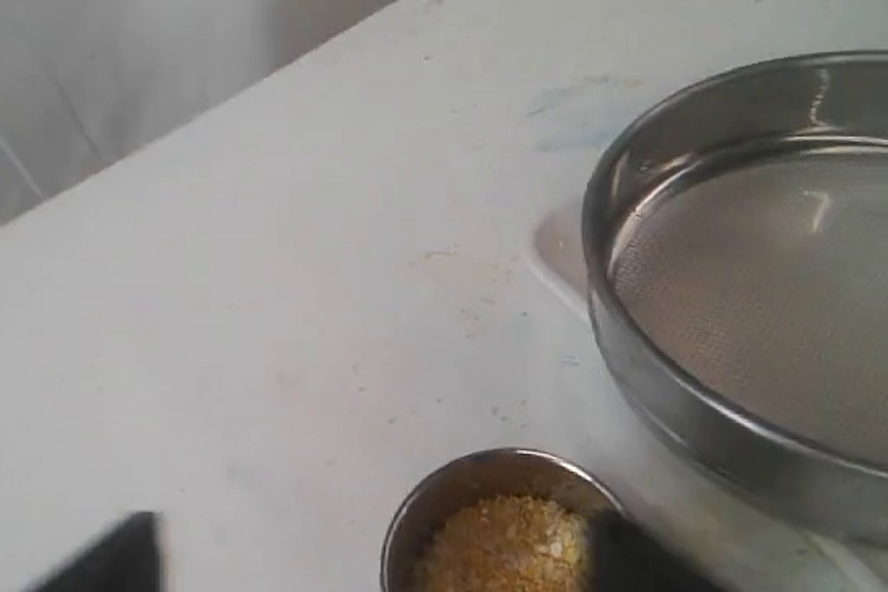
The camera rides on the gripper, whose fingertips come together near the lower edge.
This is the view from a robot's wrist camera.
Move the jaws to point at the sieve at 734,228: how far each way, in inches? Use signs: + is left and up.
=> -6.2, 0.0
Along the tool's pointing axis, how far past the tip is the sieve at 734,228, in inches?
=> 9.6
